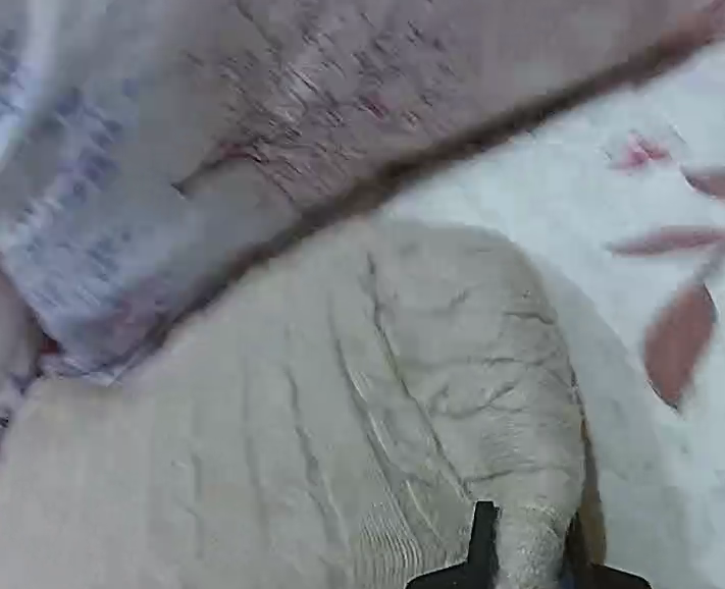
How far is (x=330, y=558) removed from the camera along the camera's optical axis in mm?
124

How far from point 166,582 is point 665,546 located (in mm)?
117

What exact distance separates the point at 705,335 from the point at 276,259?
0.686 ft

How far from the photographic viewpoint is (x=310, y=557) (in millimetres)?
126

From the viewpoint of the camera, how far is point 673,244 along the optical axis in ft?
0.545

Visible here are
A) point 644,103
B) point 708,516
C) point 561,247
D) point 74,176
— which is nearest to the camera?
point 708,516

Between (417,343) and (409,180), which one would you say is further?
(409,180)

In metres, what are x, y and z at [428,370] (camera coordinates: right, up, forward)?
(0.015, -0.017, 0.141)

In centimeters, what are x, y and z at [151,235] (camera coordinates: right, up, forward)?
(-10.1, 2.9, 28.7)

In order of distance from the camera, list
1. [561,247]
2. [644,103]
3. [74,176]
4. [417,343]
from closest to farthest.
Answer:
[417,343] < [561,247] < [644,103] < [74,176]

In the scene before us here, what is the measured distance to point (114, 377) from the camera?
0.329 metres

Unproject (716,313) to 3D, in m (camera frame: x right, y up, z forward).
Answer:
(0.090, -0.003, 0.142)

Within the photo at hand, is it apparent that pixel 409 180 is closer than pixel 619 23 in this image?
No

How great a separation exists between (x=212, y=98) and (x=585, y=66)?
0.154 meters

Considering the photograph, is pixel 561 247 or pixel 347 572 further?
pixel 561 247

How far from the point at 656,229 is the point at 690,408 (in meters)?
0.066

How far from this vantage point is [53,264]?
0.979ft

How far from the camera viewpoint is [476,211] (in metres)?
0.233

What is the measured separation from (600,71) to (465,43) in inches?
2.30

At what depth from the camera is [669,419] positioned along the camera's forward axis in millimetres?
131

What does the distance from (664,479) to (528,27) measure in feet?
0.597

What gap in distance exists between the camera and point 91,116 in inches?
9.92

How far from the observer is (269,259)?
0.306 metres
